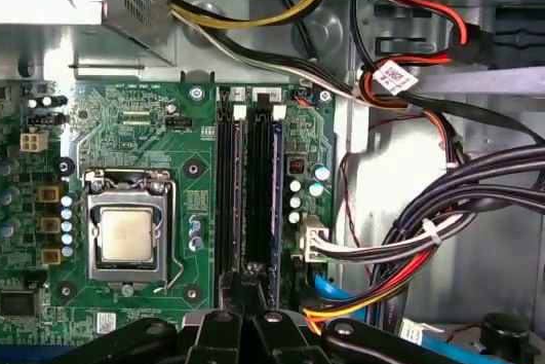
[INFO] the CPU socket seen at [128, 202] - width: 47mm.
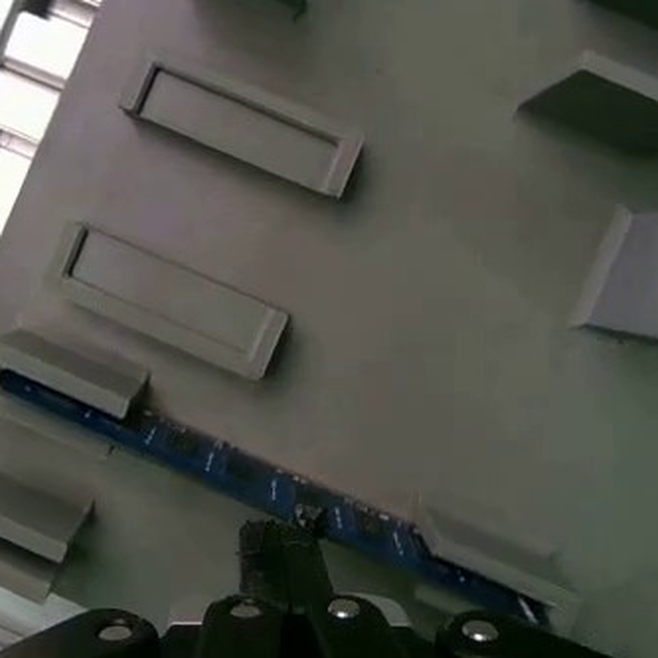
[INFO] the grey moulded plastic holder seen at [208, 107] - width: 17mm.
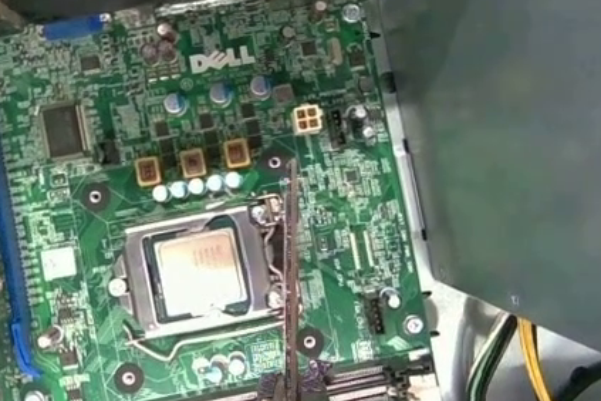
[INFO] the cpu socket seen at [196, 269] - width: 57mm.
